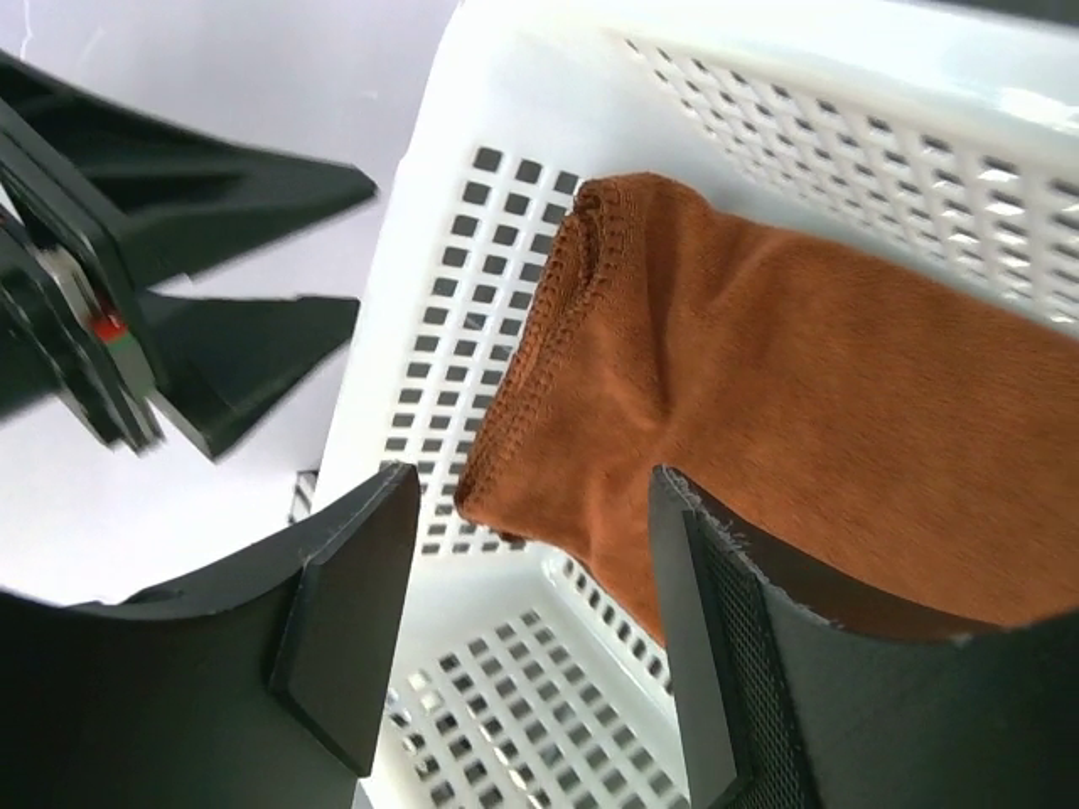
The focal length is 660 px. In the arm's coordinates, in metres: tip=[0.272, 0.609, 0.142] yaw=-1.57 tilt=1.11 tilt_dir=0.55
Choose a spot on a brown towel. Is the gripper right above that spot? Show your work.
Brown towel: at (874, 413)
Spot straight below the gripper: (715, 462)
Gap right in the picture ≈ 0.042 m
Gap up in the picture ≈ 0.015 m
Picture right, in the arm's axes = (cos(yaw), sin(yaw)) = (cos(-1.57), sin(-1.57)) = (0.001, -1.000)
Picture up, in the arm's axes = (-sin(yaw), cos(yaw)) = (1.000, 0.001)
Move = gap right × picture right + gap up × picture up = 0.042 × (0.001, -1.000) + 0.015 × (1.000, 0.001) = (0.015, -0.042) m
Target = tip + move = (0.272, 0.609) + (0.015, -0.042) = (0.287, 0.567) m
Length of the move = √(0.015² + (-0.042)²) = 0.045 m
Lined up (within 0.02 m)? 0.045 ≥ 0.02, so no
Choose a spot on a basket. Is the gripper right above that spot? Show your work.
Basket: at (897, 130)
Spot straight below the gripper: (715, 462)
Gap right in the picture ≈ 0.073 m
Gap up in the picture ≈ 0.062 m
Picture right, in the arm's axes = (cos(yaw), sin(yaw)) = (cos(-1.57), sin(-1.57)) = (0.001, -1.000)
Picture up, in the arm's axes = (-sin(yaw), cos(yaw)) = (1.000, 0.001)
Move = gap right × picture right + gap up × picture up = 0.073 × (0.001, -1.000) + 0.062 × (1.000, 0.001) = (0.062, -0.073) m
Target = tip + move = (0.272, 0.609) + (0.062, -0.073) = (0.334, 0.536) m
Length of the move = √(0.062² + (-0.073)²) = 0.096 m
Lined up (within 0.02 m)? 0.096 ≥ 0.02, so no
